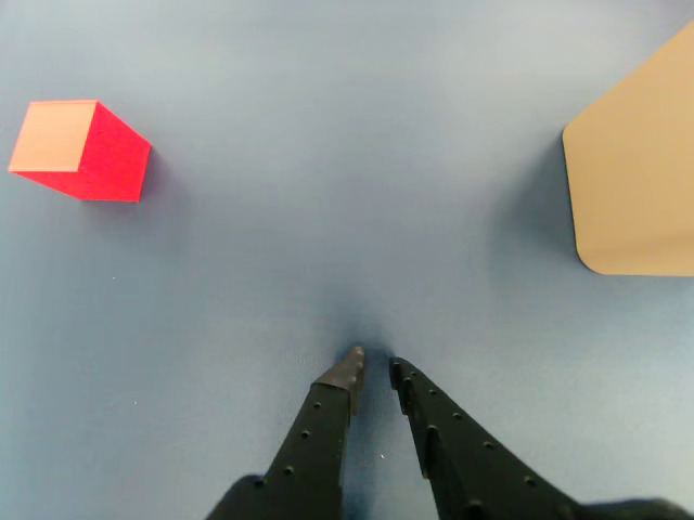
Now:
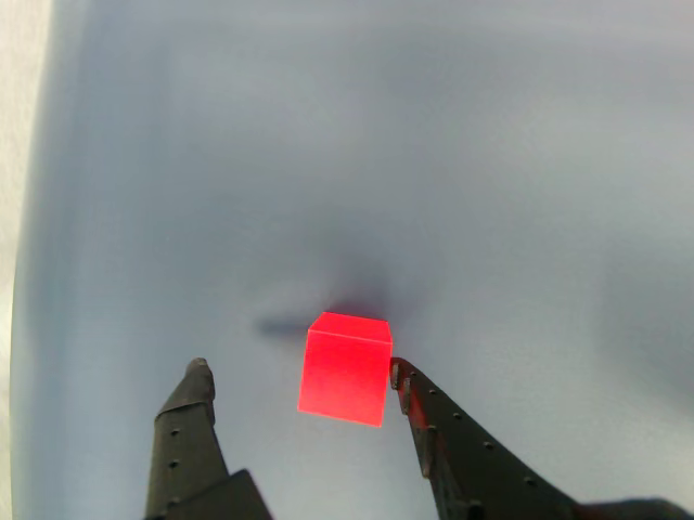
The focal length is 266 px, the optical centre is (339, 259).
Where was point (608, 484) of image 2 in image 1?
[445, 349]
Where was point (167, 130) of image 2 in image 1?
out of view
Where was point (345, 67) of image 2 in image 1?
out of view
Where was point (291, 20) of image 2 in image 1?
out of view
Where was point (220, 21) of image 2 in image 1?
out of view
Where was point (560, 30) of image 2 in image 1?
out of view
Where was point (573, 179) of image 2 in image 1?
out of view
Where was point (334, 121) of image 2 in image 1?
out of view
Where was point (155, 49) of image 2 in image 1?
out of view
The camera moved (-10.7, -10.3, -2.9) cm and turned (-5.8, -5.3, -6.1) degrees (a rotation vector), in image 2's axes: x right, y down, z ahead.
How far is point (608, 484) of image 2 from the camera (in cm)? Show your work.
Match in image 1: (445, 349)
Lens distortion: too large to triangulate
Depth by eye ~ 16.0 cm
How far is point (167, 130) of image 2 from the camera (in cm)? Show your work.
Match in image 1: out of view, so can't triangulate
Depth by eye ~ 15.5 cm
